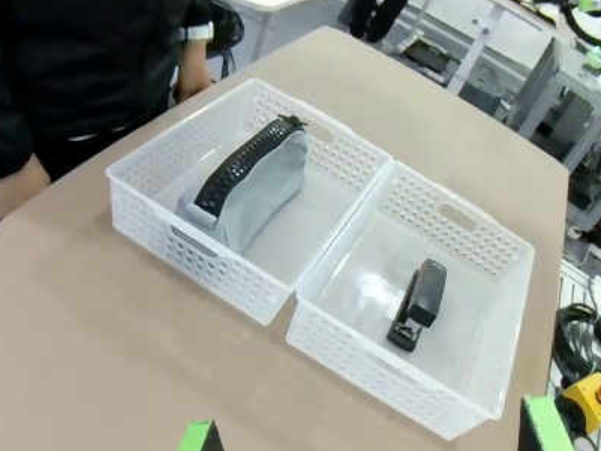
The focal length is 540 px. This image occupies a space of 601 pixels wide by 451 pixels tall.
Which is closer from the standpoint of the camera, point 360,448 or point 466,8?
point 360,448

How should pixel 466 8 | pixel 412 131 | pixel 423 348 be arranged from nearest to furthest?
pixel 423 348 → pixel 412 131 → pixel 466 8

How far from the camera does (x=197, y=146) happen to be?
630 millimetres

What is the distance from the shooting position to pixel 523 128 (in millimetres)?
2395

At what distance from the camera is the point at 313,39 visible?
1.039 metres

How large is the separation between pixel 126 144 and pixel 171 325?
0.266m

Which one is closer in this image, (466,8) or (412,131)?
(412,131)

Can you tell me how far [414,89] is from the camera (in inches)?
40.48

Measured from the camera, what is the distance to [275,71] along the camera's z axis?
888mm

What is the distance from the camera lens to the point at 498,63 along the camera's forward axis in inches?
136.85

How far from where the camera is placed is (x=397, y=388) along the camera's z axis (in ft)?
1.554

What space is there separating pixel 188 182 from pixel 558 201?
0.670m

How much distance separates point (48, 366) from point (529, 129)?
2408 mm

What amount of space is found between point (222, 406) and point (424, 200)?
371 mm

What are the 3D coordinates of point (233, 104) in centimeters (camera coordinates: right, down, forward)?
(-8.4, -15.2, 66.6)

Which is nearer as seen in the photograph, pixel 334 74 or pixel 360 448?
pixel 360 448

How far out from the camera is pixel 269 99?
27.54 inches

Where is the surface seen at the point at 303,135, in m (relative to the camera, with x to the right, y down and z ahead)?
(0.003, -0.105, 0.627)

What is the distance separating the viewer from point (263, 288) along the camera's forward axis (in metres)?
0.480

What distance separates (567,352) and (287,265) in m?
0.550

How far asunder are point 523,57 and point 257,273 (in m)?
3.653

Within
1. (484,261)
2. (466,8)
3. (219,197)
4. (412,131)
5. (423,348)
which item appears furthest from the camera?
(466,8)

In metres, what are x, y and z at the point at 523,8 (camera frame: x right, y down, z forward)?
(0.930, -0.935, 2.046)
